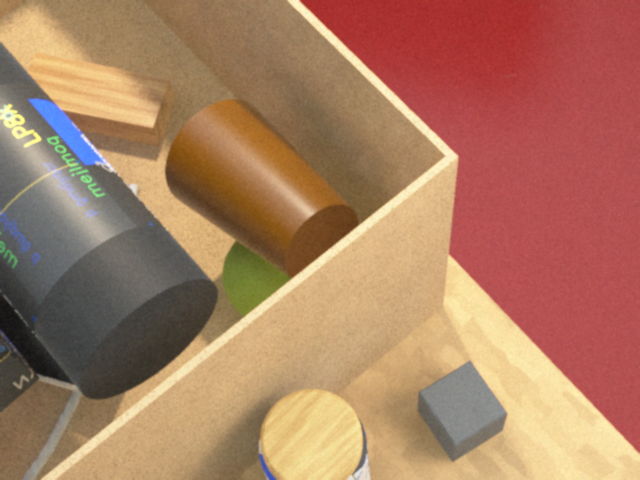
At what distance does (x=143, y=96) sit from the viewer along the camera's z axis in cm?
91.0

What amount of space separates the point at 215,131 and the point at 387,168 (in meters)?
0.111

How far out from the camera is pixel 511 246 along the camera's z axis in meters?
1.687

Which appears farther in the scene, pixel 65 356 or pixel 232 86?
pixel 232 86

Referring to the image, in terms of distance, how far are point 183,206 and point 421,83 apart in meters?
0.942

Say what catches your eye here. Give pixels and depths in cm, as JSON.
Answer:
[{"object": "jar", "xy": [313, 439], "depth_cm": 71.1}]

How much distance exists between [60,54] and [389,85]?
88.8cm

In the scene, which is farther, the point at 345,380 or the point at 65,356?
the point at 345,380

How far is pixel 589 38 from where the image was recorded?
5.935 feet

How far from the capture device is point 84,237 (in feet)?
2.093

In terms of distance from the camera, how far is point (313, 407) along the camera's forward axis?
719 mm

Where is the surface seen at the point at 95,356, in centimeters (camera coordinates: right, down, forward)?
(-11.1, 5.7, 62.8)

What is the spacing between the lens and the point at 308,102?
0.802 meters

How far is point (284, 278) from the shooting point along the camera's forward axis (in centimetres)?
80.8

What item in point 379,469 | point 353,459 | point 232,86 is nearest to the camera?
point 353,459

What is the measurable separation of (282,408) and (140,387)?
0.165 metres

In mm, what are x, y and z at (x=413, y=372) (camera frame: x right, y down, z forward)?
(62, 88, 849)

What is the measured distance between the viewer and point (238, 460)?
79.9 centimetres
